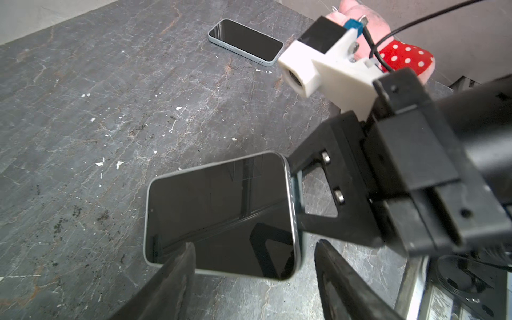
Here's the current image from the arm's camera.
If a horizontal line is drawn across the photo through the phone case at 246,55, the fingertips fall below it.
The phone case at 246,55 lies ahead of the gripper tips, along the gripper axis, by 33.7 cm.
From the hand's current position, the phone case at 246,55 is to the left.
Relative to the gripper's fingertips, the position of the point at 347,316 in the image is lower.
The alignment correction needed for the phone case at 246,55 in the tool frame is 1.4 cm left and 8.9 cm up.
